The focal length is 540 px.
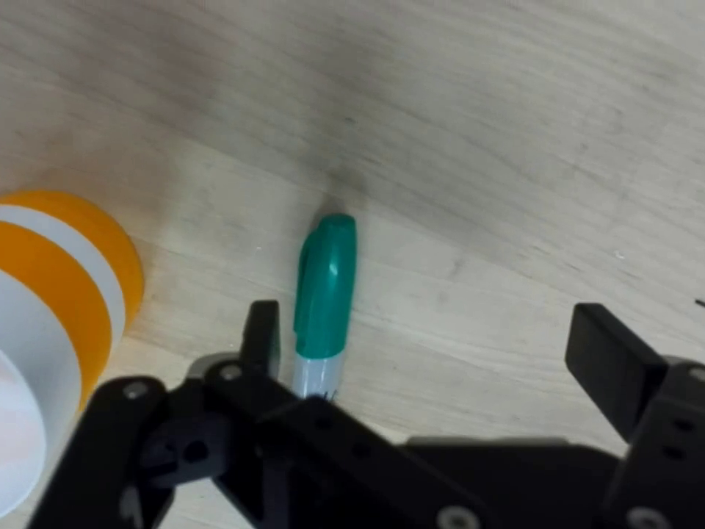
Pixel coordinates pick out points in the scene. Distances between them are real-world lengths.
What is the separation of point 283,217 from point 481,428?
0.12m

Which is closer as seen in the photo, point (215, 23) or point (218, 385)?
point (218, 385)

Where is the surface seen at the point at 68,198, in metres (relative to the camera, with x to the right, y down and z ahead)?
(-0.099, -0.023, 0.182)

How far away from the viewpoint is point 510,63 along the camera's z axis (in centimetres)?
17.5

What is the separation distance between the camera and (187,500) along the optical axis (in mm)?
245

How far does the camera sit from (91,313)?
0.498ft

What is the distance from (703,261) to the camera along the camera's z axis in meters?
0.20

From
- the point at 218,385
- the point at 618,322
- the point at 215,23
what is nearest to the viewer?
the point at 218,385

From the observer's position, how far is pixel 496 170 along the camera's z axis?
189 mm

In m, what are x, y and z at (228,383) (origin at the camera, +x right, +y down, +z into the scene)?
(-0.025, 0.024, 0.109)

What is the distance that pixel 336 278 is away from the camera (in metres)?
0.18

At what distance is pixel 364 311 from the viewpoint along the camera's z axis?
0.21m

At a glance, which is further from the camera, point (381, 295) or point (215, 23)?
point (381, 295)

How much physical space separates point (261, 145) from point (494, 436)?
15.6cm

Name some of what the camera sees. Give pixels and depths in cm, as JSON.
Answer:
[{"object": "mug", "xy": [17, 316], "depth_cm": 12.4}, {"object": "marker", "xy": [324, 301], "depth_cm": 18.4}]

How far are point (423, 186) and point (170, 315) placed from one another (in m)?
0.11

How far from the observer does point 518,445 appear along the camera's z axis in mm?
98

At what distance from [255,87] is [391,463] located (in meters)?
0.13
